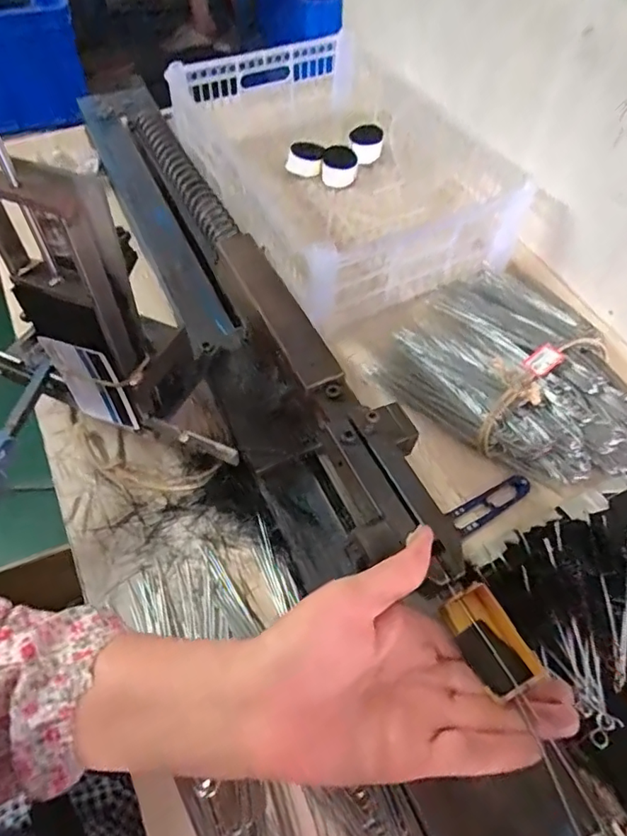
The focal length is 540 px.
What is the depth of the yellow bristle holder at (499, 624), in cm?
27.7
